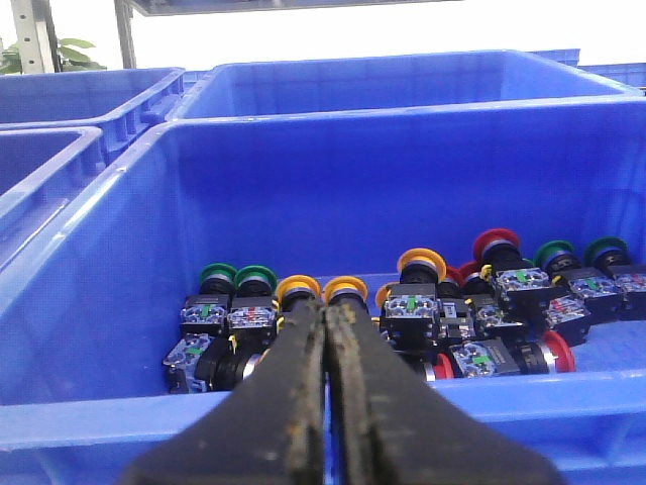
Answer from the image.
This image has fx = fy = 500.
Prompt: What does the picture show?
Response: A dark gripper reaches toward a blue plastic bin holding many small black devices with green, orange and red round rims, with more blue bins around it.

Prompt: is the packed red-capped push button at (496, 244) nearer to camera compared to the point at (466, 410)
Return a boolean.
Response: false

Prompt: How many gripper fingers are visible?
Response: There are two gripper fingers.

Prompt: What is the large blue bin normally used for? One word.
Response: Storage

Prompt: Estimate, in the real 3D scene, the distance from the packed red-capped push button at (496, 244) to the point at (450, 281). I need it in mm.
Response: Best guess: 48 mm.

